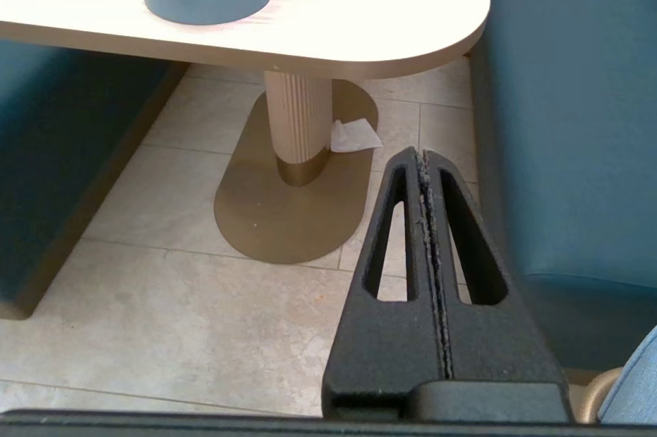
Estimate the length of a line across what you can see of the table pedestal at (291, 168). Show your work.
True size ≈ 38.1 cm
Edge pixels: (231, 157), (367, 183)
Size in pixels = √((367 − 231)² + (183 − 157)²) = 138 px
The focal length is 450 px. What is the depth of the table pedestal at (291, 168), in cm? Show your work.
Distance = focal length × true size / size in pixels = 450 × 38.1 / 138 = 124.2 cm
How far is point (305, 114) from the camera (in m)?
1.03
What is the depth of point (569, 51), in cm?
93.7
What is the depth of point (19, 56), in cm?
81.6
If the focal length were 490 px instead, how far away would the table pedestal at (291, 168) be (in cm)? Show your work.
Distance = focal length × true size / size in pixels = 490 × 38.1 / 138 = 135.3 cm
